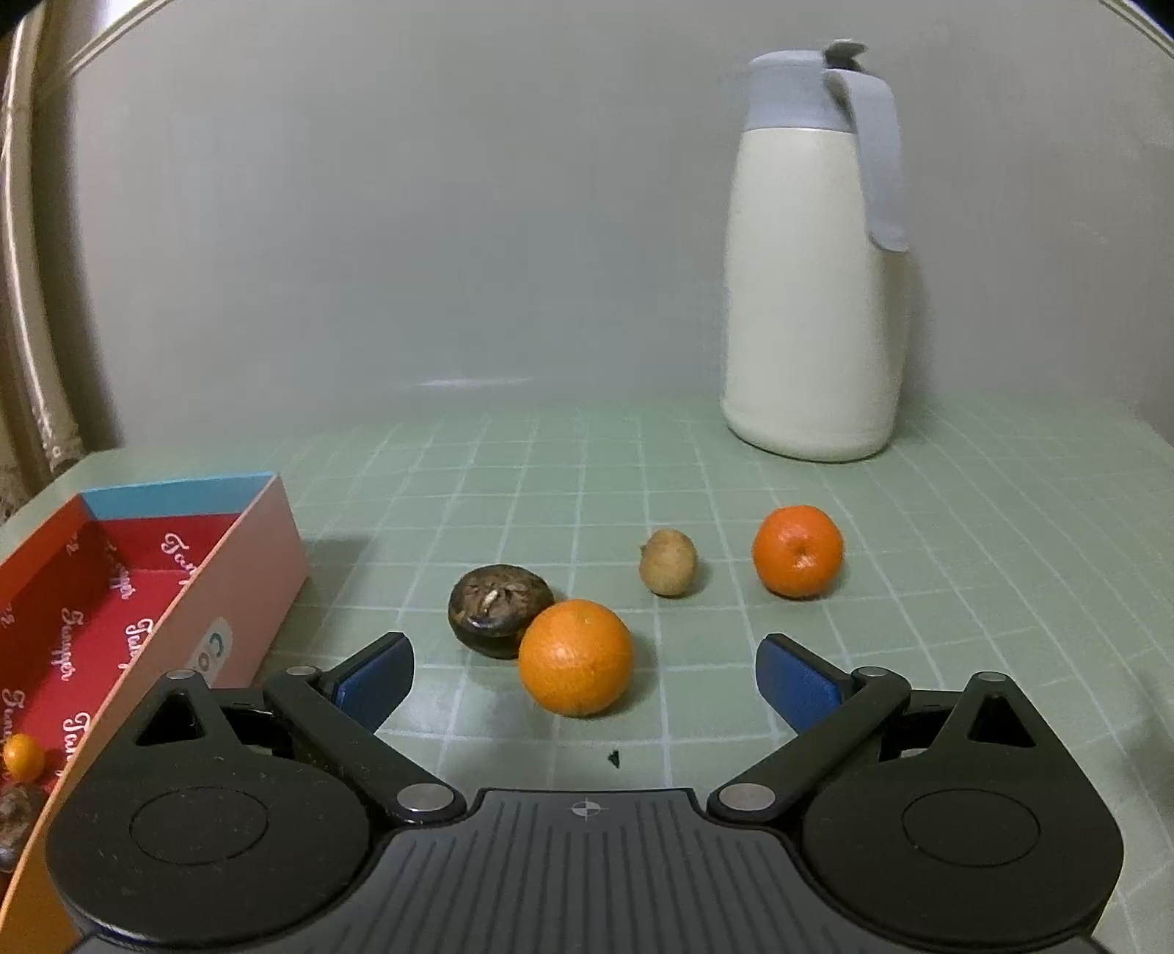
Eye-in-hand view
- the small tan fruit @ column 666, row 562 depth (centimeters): 21.2
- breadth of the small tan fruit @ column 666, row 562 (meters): 0.024
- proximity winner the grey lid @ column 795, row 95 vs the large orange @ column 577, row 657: large orange
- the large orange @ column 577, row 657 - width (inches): 1.4
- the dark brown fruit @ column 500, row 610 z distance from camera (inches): 7.5
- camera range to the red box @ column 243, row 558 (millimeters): 185
